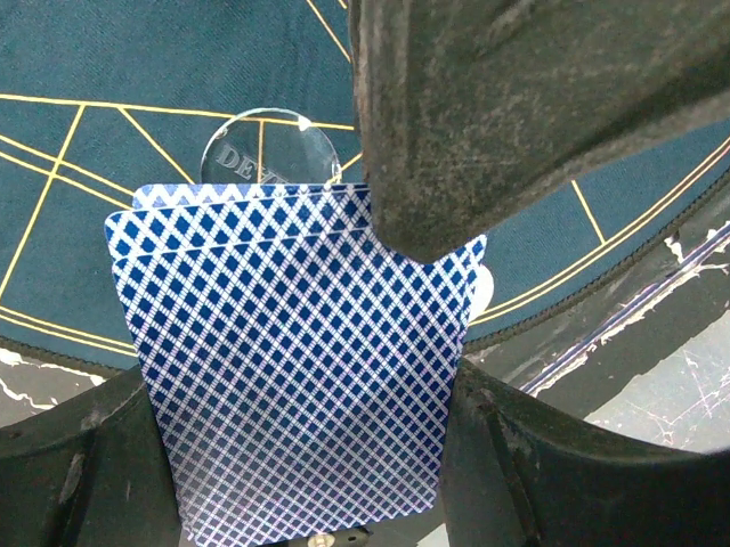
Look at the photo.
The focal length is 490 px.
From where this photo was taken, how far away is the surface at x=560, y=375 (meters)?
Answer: 0.328 m
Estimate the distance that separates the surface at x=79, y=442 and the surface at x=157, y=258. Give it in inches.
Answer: 1.3 in
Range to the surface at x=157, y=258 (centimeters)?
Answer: 8.3 cm
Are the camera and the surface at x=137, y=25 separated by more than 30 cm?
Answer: no
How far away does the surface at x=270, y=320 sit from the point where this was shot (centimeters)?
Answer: 9.3 cm
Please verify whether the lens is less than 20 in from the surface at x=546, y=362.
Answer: yes
